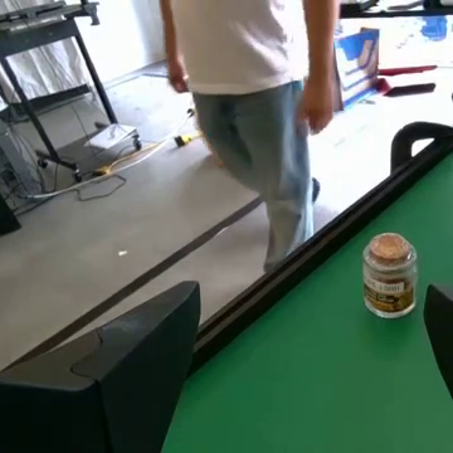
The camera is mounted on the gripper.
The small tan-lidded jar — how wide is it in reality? ~4.0 centimeters
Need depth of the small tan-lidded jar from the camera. ~30.2 centimeters
